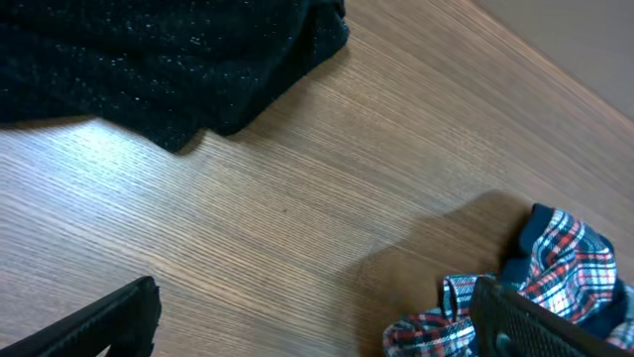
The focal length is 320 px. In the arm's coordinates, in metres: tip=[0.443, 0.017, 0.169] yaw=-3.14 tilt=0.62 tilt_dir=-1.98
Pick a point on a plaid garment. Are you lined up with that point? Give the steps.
Plaid garment: pixel (569, 281)
Spot straight below the gripper: (255, 241)
Gap right in the picture ≈ 0.304 m
Gap up in the picture ≈ -0.040 m
Picture right, in the arm's axes = (cos(yaw), sin(yaw)) = (cos(-3.14), sin(-3.14)) = (-1.000, -0.002)
Picture up, in the arm's axes = (-sin(yaw), cos(yaw)) = (0.002, -1.000)
Move = gap right × picture right + gap up × picture up = 0.304 × (-1.000, -0.002) + (-0.040) × (0.002, -1.000) = (-0.304, 0.039) m
Goal = tip + move = (0.443, 0.017) + (-0.304, 0.039) = (0.139, 0.056) m
Length of the move = √((-0.304)² + 0.039²) = 0.306 m
Lined up (within 0.02 m)? 0.306 ≥ 0.02, so no
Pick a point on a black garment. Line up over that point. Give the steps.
Black garment: pixel (174, 67)
Spot straight below the gripper: (255, 241)
Gap right in the picture ≈ -0.061 m
Gap up in the picture ≈ 0.114 m
Picture right, in the arm's axes = (cos(yaw), sin(yaw)) = (cos(-3.14), sin(-3.14)) = (-1.000, -0.002)
Picture up, in the arm's axes = (-sin(yaw), cos(yaw)) = (0.002, -1.000)
Move = gap right × picture right + gap up × picture up = -0.061 × (-1.000, -0.002) + 0.114 × (0.002, -1.000) = (0.061, -0.114) m
Goal = tip + move = (0.443, 0.017) + (0.061, -0.114) = (0.504, -0.097) m
Length of the move = √(0.061² + (-0.114)²) = 0.129 m
Already lined up (within 0.02 m)? 0.129 ≥ 0.02, so no
